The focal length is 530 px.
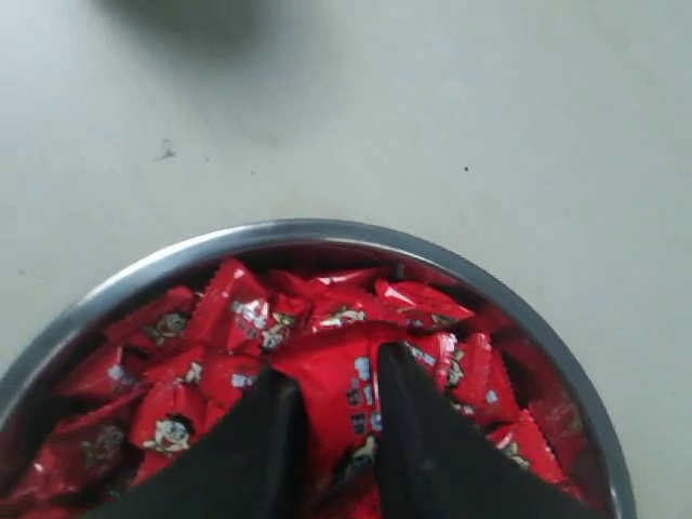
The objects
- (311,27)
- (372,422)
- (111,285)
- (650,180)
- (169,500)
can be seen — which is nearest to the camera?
(169,500)

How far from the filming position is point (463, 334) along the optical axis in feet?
0.67

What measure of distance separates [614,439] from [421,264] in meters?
0.09

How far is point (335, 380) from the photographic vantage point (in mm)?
99

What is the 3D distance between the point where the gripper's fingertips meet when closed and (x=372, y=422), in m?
0.02

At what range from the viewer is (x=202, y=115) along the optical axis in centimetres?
20.8

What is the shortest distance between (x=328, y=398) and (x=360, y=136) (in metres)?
0.14

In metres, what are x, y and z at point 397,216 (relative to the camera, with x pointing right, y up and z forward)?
(0.022, 0.008, 0.221)

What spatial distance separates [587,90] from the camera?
9.36 inches

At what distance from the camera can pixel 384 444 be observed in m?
0.10

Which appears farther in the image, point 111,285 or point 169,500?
point 111,285

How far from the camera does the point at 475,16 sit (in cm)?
23.0

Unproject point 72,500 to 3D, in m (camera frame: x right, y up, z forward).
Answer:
(-0.086, -0.084, 0.171)

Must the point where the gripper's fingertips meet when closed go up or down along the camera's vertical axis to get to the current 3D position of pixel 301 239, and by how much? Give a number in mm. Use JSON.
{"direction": "up", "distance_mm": 31}

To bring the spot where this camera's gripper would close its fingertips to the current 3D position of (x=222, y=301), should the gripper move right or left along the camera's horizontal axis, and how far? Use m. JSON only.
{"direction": "left", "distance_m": 0.039}

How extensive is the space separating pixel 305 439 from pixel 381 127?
0.494 ft

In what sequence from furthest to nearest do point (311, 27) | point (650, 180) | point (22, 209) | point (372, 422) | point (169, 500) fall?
1. point (650, 180)
2. point (311, 27)
3. point (22, 209)
4. point (372, 422)
5. point (169, 500)

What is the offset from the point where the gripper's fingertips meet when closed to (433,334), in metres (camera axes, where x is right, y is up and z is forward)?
(0.034, -0.005, 0.079)

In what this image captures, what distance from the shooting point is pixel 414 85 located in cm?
22.4

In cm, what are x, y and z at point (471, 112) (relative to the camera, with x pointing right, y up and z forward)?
(5.5, 5.3, 22.8)

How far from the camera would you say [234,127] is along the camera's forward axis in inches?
8.29

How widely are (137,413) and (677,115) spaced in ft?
0.83

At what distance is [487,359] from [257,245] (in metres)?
0.10

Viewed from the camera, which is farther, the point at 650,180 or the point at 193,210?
the point at 650,180

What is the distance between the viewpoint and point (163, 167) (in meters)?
0.20

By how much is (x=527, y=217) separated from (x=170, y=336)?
152 mm

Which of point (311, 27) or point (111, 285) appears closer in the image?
point (111, 285)
